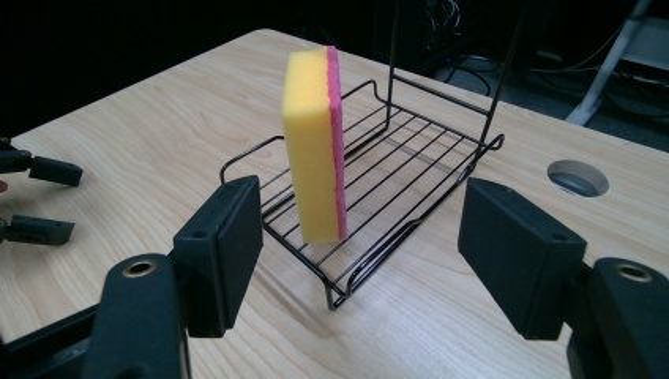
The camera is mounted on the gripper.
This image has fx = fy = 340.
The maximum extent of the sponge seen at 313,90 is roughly 12.1 cm.
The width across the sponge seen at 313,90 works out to 2.9 cm.
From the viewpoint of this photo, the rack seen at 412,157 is 34.8 cm away.
